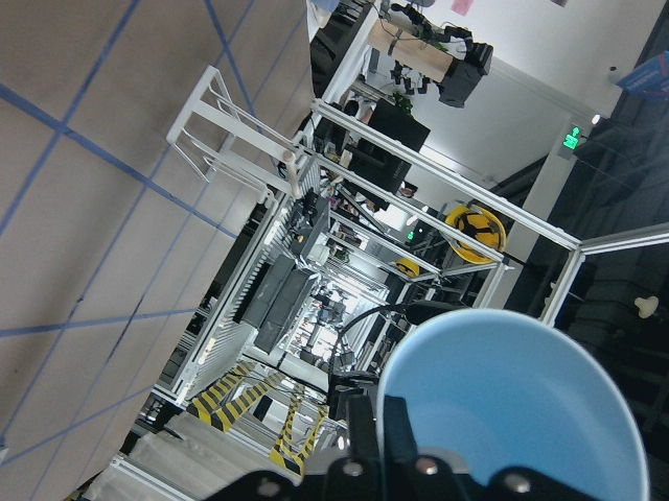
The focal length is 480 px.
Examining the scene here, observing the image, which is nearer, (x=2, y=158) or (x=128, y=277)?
(x=2, y=158)

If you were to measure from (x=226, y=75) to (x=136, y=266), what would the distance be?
359mm

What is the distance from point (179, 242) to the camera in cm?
99.0

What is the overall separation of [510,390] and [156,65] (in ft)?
1.851

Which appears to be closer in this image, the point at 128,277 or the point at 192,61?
the point at 192,61

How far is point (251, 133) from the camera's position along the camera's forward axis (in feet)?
2.309

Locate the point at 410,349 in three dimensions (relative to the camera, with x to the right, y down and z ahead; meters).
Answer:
(0.025, 0.033, 0.165)

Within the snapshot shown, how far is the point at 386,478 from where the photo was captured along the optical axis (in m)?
0.122

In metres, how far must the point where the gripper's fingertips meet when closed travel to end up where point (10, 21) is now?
0.408

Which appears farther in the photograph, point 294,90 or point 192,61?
point 294,90

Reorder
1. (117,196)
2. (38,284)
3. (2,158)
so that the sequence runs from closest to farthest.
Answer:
(2,158)
(38,284)
(117,196)

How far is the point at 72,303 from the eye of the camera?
691 mm

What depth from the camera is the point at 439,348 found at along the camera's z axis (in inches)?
6.91

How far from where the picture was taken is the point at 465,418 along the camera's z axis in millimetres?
190

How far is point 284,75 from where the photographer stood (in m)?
1.078

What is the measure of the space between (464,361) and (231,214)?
1.125 m

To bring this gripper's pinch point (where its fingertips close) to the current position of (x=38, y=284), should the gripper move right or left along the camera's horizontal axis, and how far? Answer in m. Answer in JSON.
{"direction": "left", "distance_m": 0.373}

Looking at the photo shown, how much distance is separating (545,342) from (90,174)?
55.8 cm

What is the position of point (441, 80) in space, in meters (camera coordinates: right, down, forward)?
(0.462, -0.762, 2.149)

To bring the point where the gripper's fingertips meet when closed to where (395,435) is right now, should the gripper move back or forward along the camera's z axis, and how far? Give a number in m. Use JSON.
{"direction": "back", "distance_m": 0.030}

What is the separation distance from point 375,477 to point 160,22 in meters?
0.577

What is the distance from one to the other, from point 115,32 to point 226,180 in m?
0.577

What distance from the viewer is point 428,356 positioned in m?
0.177

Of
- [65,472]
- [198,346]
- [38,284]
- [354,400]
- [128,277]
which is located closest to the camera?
[354,400]

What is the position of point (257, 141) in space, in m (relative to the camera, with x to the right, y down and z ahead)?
(-0.116, -0.162, 0.705)

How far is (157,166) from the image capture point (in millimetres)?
719

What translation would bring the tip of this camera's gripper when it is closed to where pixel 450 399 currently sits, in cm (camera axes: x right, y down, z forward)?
(3.1, 0.0, 2.9)
